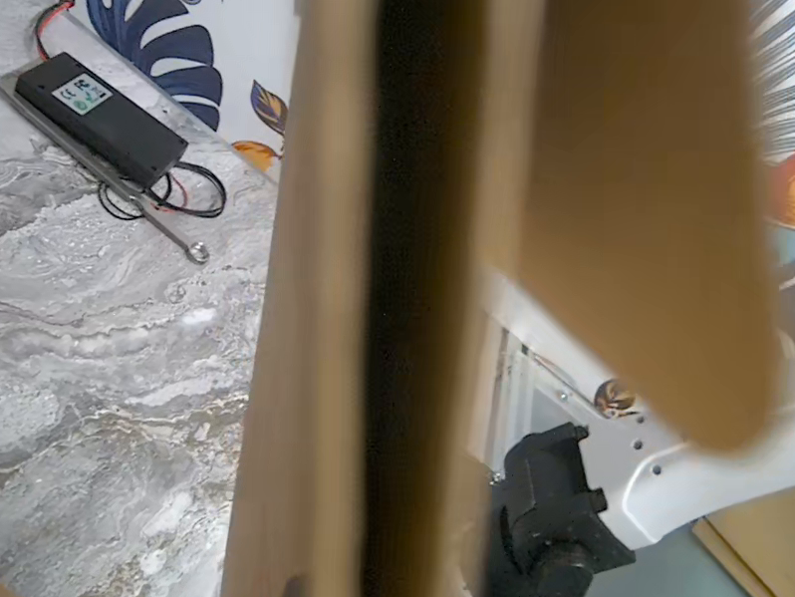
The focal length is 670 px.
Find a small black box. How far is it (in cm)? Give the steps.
Location: (60, 86)
Edge pixels: (33, 66), (169, 168)
Span in the image = sqrt((169 - 33)**2 + (168 - 66)**2) = 170 px
Actual span ~ 14.3 cm
Depth = focal length * actual span / span in the image = 670 * 14.3 / 170 = 56.4 cm
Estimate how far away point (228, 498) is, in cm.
46.0
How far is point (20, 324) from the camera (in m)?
0.46
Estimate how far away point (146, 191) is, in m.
0.60
